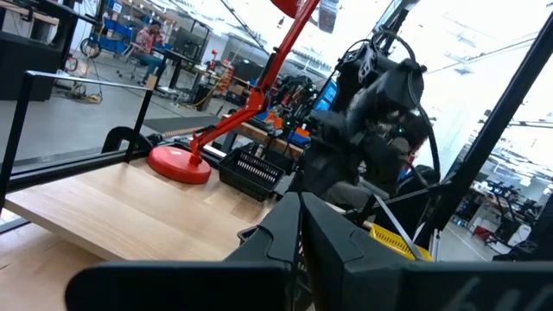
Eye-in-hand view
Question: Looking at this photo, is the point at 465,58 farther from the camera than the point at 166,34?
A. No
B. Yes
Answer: A.

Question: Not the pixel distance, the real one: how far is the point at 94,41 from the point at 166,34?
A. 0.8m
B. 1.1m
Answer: B.

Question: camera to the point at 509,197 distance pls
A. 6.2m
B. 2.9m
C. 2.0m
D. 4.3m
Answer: D.

